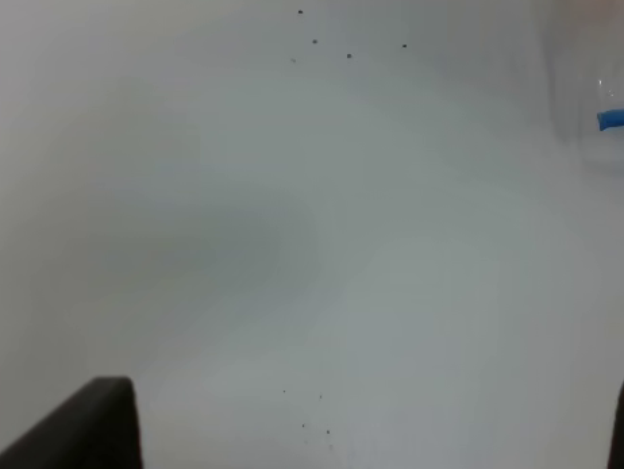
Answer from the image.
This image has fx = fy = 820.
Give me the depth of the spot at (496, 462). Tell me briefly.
The spot at (496, 462) sits about 34.9cm away.
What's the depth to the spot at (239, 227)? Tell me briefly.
I'd say 41.3cm.
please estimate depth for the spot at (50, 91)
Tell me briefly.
Somewhere near 46.4cm.
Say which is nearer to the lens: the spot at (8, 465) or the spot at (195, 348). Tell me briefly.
The spot at (8, 465) is in front.
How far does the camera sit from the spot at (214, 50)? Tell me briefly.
Its depth is about 47.8cm.
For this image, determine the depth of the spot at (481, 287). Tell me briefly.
I'd say 39.3cm.
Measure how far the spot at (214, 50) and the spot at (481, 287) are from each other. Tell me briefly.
It comes to 20.9cm.
